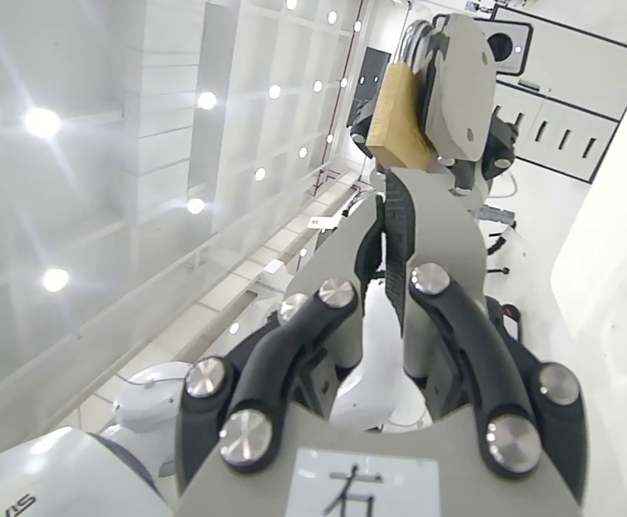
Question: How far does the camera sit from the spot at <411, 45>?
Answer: 0.6 feet

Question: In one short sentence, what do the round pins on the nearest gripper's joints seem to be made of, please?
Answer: The round pins seem to be made of shiny metal.

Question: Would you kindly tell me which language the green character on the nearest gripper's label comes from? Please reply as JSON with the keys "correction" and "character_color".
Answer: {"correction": "The character on the label is not green; it is black and looks like a Chinese character.", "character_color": "black"}

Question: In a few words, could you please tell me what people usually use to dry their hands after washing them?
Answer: A towel

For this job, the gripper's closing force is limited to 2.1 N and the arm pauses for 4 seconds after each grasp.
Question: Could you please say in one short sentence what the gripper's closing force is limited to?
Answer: The gripper's closing force is limited to 2.1 N.

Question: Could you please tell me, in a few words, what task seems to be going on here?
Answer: Robot grippers handling a block

